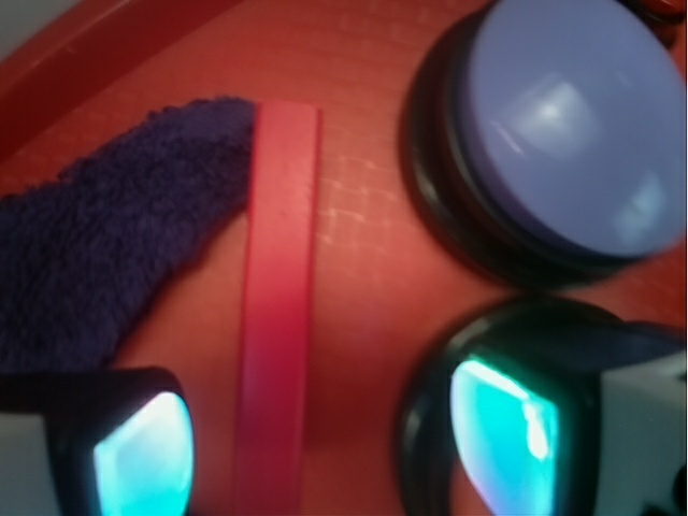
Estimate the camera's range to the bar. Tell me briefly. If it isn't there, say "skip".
Around 7.6 centimeters.
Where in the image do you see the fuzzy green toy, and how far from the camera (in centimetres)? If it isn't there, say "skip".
skip
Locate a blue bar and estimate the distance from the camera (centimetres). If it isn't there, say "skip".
skip
